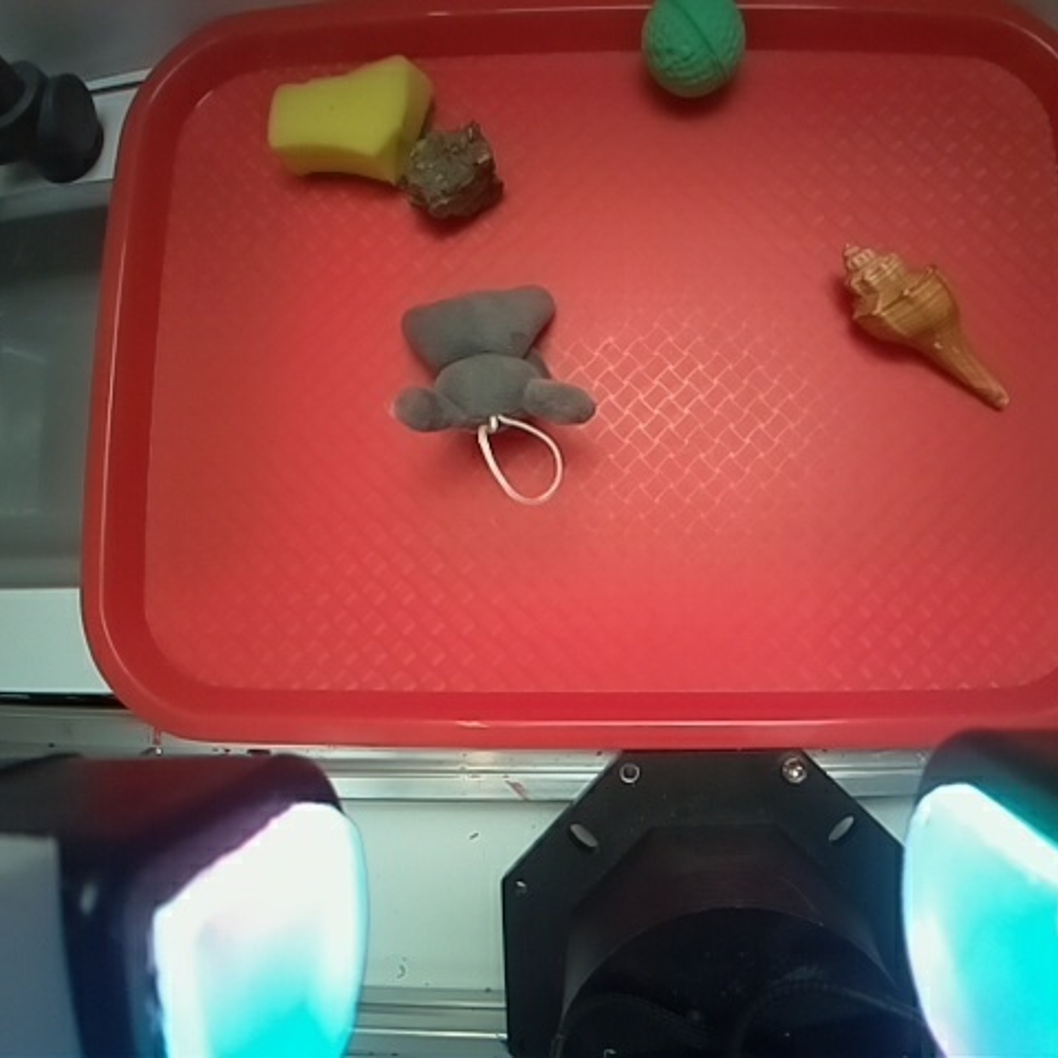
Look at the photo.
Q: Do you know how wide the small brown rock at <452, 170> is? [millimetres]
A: 41 mm.
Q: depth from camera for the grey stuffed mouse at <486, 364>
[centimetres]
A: 27 cm.
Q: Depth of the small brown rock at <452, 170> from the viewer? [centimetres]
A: 29 cm.
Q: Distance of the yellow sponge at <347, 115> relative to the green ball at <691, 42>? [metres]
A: 0.14 m.
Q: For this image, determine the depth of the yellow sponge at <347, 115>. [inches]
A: 12 in.
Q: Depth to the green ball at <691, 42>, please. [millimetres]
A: 285 mm.
